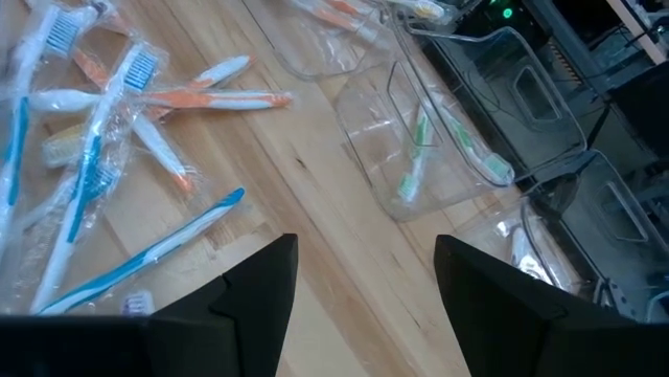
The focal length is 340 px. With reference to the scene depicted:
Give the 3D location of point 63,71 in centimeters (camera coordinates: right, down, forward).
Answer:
(-17.4, -7.6, 21.7)

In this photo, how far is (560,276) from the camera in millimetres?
444

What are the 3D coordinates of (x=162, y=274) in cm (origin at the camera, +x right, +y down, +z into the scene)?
(-10.4, 5.1, 20.5)

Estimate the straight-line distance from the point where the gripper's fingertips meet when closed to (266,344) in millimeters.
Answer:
45

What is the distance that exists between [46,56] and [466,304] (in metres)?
0.26

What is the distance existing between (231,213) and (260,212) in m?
0.02

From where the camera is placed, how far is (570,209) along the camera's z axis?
0.47 meters

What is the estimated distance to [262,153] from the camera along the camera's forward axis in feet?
0.92

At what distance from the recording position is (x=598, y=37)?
255.9 cm

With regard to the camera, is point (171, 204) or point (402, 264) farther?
point (402, 264)

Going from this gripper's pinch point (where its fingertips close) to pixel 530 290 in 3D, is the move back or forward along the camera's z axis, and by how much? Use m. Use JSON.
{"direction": "back", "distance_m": 0.040}

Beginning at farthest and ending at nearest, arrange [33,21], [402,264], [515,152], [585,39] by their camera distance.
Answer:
[585,39]
[515,152]
[402,264]
[33,21]

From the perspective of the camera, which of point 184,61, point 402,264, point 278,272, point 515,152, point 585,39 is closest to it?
point 278,272

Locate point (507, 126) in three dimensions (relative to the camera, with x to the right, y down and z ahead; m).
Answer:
(0.246, -0.091, 0.482)

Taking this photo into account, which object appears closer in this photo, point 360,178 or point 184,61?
point 184,61

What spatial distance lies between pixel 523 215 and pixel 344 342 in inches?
13.06

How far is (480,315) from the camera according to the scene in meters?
0.08

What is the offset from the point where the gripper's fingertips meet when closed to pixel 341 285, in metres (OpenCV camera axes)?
(-0.005, 0.056, 0.158)

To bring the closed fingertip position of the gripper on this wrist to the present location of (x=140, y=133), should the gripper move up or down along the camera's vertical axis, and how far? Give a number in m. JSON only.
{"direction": "up", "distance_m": 0.055}

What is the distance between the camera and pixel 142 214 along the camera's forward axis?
8.36 inches

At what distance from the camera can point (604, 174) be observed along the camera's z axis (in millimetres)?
412

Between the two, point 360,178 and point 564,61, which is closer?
point 360,178

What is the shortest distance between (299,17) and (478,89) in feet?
0.91

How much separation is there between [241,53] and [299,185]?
0.445 feet

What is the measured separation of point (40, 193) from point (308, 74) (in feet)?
0.79

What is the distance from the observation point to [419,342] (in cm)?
28.4

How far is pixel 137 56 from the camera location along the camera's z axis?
0.21 meters
